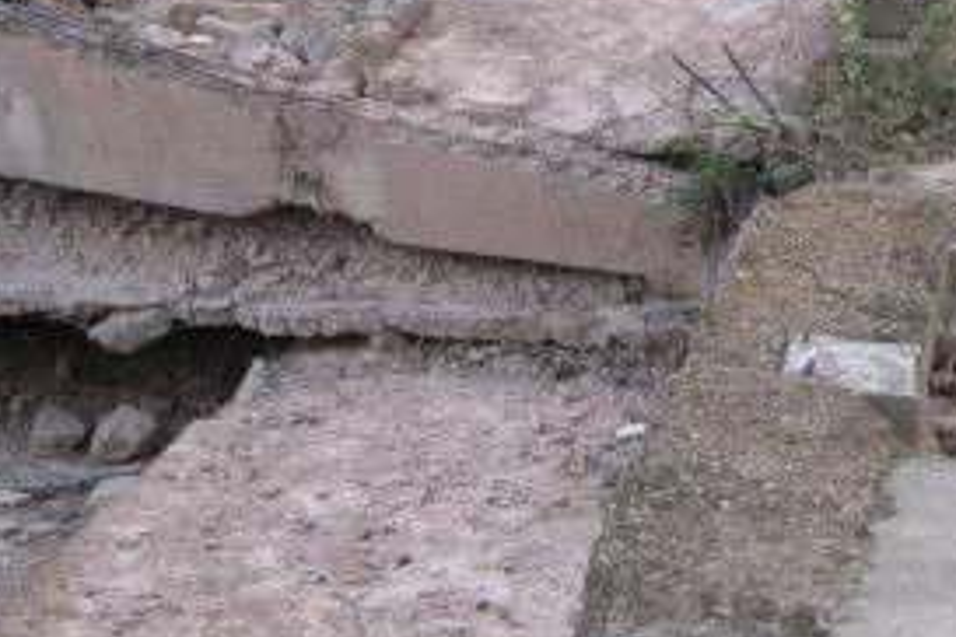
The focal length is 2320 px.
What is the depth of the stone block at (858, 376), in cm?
441.8
